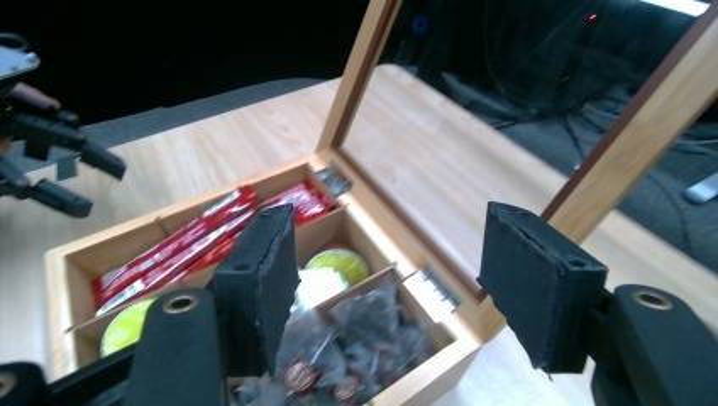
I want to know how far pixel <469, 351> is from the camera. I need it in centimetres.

The depth is 22.9 centimetres.

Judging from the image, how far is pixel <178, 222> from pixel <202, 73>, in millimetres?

Close to 1190 millimetres.

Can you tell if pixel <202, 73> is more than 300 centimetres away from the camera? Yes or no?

no

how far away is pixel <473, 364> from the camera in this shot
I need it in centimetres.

Roughly 29.6 centimetres.

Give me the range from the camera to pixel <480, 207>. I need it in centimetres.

Approximately 24.5 centimetres.

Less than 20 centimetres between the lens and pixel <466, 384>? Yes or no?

no

